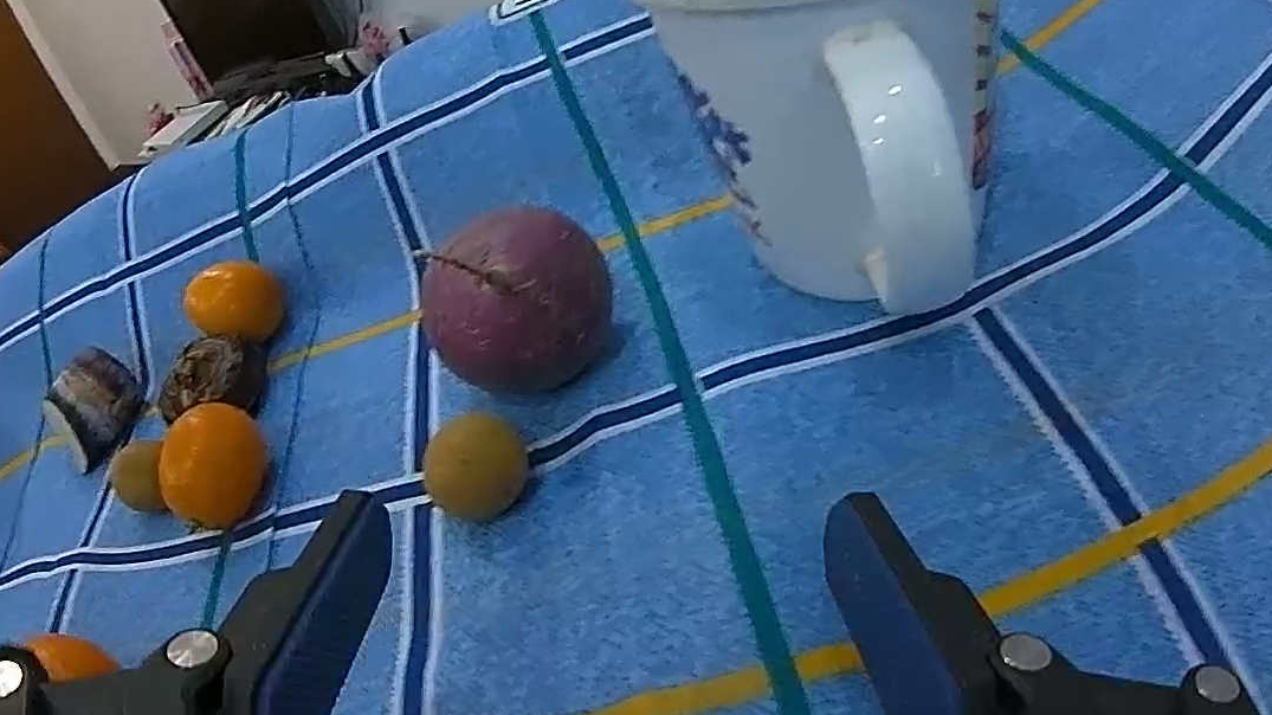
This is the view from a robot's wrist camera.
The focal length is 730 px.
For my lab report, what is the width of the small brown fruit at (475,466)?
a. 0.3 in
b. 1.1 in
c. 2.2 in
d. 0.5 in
b.
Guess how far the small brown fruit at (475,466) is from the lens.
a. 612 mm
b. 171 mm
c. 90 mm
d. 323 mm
b.
